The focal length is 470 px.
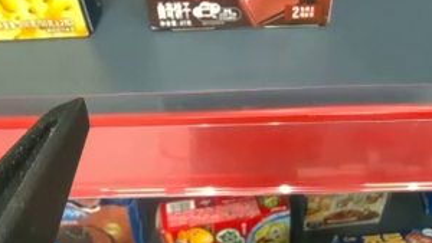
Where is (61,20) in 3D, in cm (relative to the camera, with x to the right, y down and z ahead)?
(-7.5, -4.9, 23.4)

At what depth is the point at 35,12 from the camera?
23.2 centimetres

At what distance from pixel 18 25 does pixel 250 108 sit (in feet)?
0.403

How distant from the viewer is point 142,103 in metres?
0.213

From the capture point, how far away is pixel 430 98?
0.209m

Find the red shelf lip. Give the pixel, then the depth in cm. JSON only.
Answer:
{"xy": [262, 156], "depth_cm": 20.7}

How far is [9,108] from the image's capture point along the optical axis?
21.9cm

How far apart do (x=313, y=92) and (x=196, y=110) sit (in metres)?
0.053

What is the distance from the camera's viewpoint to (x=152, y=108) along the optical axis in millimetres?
214

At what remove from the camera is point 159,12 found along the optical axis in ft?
0.759

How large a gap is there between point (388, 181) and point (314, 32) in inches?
3.23

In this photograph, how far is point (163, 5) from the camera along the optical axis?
0.228 meters

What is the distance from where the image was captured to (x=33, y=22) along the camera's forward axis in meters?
0.236

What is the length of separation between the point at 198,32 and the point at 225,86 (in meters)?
0.042

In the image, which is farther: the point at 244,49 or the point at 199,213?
the point at 199,213

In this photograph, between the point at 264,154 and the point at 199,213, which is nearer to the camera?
the point at 264,154

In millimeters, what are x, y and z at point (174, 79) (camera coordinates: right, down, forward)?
(-18, -19, 216)
